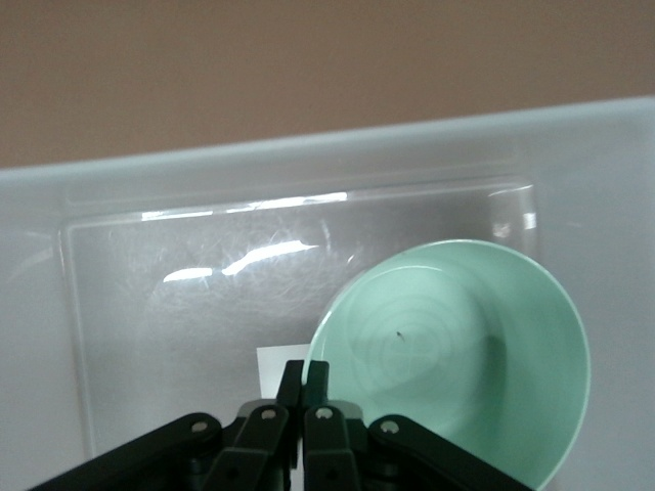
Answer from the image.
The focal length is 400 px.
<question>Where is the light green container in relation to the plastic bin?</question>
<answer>The light green container is inside the plastic bin.</answer>
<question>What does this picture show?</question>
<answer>A black robotic gripper reaches toward a round, light green container inside a translucent plastic bin.</answer>
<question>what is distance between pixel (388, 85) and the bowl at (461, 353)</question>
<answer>around 161 mm</answer>
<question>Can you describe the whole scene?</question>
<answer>A pale, translucent plastic bin with a scuffed, shiny bottom fills most of the view, with a plain brown surface beyond its edge. A round mint-green container sits in the bin on the right, with a small dark speck visible inside it. A black gripper with its jaws together extends up from the bottom edge, near a small white patch.</answer>
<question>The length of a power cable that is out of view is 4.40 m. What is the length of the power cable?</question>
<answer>4.40 m</answer>
